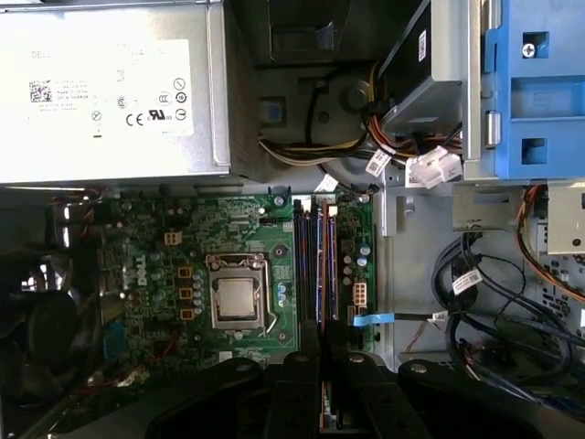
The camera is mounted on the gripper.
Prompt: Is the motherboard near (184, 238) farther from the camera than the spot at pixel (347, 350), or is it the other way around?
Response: motherboard near (184, 238)

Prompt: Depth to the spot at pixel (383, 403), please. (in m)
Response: 0.086

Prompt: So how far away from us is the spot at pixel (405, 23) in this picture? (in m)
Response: 0.206

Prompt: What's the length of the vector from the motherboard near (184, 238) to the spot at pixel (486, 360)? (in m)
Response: 0.273

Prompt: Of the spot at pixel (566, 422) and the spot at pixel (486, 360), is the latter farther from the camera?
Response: yes

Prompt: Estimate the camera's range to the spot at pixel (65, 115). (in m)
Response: 0.165

